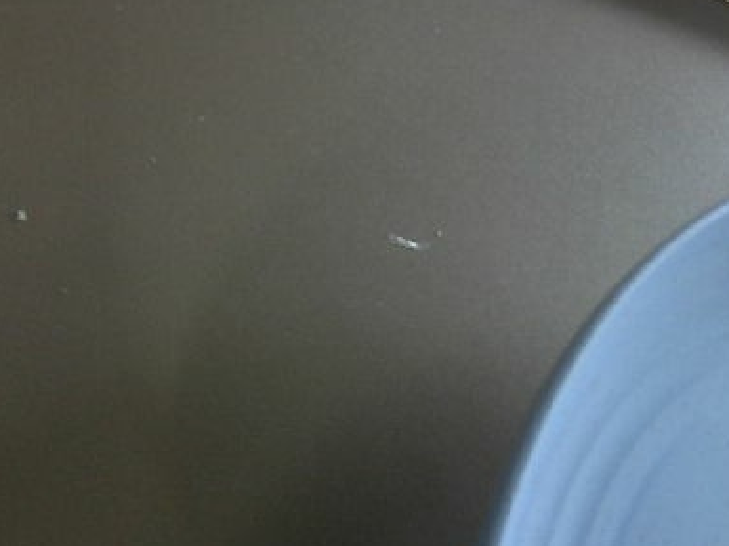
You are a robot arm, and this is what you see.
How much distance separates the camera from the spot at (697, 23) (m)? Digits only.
0.274
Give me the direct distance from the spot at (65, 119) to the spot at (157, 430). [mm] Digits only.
68
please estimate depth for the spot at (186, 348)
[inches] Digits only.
7.6
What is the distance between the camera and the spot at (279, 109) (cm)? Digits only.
21.0
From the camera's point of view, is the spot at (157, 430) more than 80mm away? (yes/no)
yes
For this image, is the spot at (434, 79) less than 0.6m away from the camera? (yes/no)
yes
